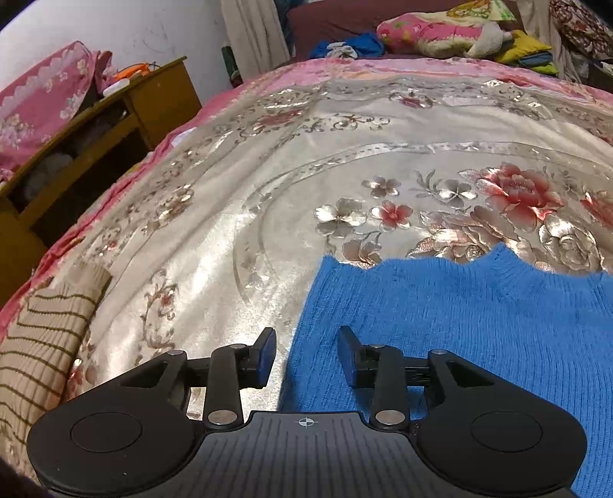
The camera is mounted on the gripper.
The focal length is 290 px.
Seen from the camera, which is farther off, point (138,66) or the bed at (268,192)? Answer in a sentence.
Point (138,66) is farther.
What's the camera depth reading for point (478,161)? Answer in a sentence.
I'd estimate 29.3cm.
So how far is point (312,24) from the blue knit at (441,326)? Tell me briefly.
About 213.8cm.
